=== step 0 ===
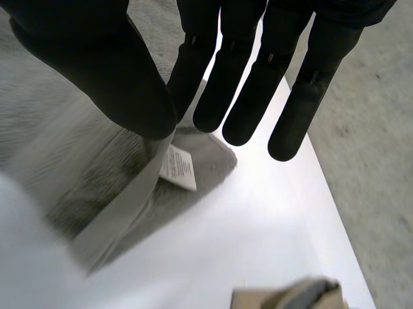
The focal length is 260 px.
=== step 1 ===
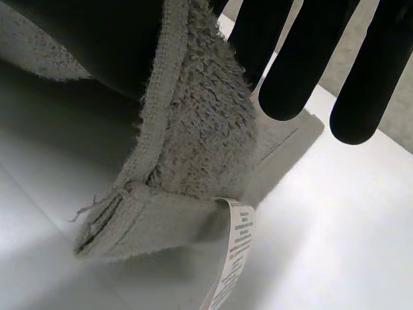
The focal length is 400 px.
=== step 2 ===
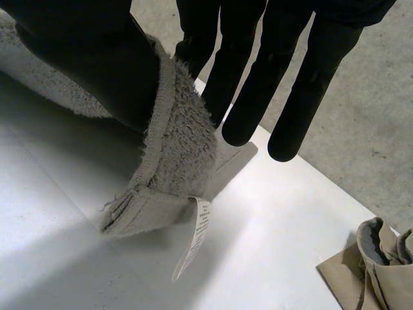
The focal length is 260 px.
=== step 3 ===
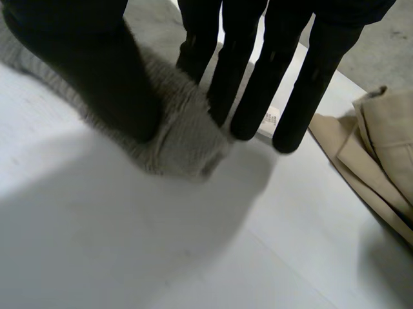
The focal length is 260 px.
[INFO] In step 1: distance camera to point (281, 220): 26 centimeters
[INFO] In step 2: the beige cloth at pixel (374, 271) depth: 22 centimeters
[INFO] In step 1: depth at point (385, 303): 24 centimeters
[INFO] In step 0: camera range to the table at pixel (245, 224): 32 centimeters
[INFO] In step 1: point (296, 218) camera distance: 27 centimeters
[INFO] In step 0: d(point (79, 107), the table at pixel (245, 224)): 23 centimeters
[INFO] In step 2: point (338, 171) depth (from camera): 59 centimeters
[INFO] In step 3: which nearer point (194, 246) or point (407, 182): point (194, 246)
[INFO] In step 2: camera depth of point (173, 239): 18 centimeters
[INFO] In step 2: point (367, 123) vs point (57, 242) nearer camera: point (57, 242)
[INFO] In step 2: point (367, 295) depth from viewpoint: 22 centimeters
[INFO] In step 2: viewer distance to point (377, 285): 22 centimeters
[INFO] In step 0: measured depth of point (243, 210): 33 centimeters
